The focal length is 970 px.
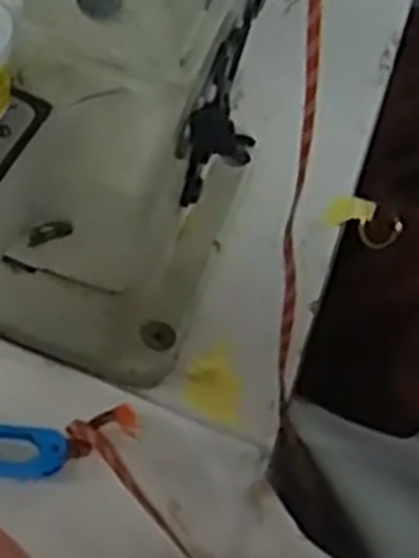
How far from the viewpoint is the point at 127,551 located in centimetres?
36.3

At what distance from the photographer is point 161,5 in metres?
0.302

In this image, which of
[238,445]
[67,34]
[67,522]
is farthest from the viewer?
[238,445]

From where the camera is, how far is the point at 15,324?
0.423m

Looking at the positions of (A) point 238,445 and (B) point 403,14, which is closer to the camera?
(A) point 238,445

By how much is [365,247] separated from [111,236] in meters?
0.228

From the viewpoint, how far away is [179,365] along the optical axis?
0.441 metres

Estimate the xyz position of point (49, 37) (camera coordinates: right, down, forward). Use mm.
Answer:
(-54, -82, 319)

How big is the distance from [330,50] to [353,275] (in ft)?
0.474

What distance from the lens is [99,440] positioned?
374 mm

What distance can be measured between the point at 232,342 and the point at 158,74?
0.169m

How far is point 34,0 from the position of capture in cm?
31.0

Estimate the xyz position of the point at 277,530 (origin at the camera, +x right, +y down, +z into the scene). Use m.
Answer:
(0.027, 0.103, 0.411)

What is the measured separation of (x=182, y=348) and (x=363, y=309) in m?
0.166

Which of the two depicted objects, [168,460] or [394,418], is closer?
[168,460]

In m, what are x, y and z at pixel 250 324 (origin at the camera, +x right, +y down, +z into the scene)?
(0.019, 0.021, 0.459)

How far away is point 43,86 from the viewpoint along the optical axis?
31.6 centimetres

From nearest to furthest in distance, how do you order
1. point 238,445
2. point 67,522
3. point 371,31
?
point 67,522
point 238,445
point 371,31

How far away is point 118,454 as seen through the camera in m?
0.376

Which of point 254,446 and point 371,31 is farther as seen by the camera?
point 371,31

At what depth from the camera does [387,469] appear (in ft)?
2.345

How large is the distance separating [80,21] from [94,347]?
15.8 centimetres

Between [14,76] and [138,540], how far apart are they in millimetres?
175
